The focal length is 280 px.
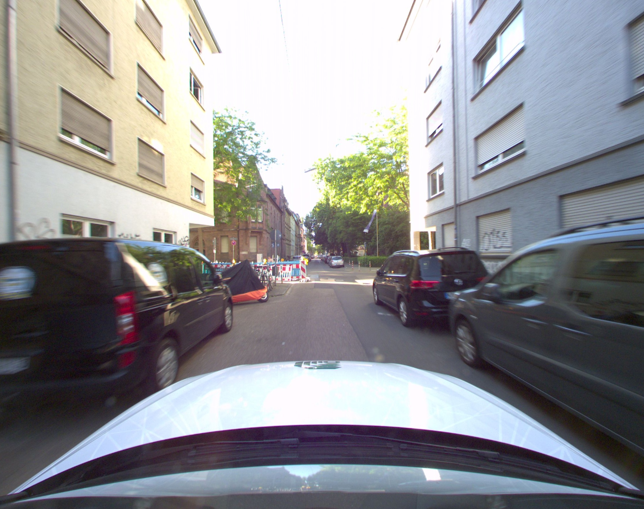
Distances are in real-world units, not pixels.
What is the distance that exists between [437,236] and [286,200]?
42.9m

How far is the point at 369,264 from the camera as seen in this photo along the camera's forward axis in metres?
27.0

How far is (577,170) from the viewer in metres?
6.19

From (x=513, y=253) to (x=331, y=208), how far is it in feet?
178

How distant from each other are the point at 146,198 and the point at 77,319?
934 cm

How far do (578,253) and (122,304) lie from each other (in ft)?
13.2

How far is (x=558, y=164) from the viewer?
671 cm

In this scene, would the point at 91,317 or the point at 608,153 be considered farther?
the point at 608,153

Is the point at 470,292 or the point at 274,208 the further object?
the point at 274,208

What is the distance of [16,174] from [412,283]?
8.56m

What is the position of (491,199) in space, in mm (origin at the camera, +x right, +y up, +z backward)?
(5422, 1744, -9165)

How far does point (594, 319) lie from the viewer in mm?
2105

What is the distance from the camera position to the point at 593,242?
2.19 meters

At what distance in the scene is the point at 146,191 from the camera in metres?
10.2

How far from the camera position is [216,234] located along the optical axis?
107 ft

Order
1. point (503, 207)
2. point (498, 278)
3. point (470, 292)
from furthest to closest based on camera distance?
1. point (503, 207)
2. point (470, 292)
3. point (498, 278)

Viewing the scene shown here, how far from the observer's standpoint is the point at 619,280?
1.98 meters

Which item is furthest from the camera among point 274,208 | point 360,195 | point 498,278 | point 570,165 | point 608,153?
point 274,208

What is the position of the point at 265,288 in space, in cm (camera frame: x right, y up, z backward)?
(-199, -116, -970)

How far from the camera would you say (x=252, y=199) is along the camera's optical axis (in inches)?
1093

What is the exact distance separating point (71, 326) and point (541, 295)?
14.3 feet

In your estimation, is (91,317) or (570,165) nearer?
(91,317)

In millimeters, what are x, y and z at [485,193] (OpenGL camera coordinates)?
(5351, 1972, -9332)
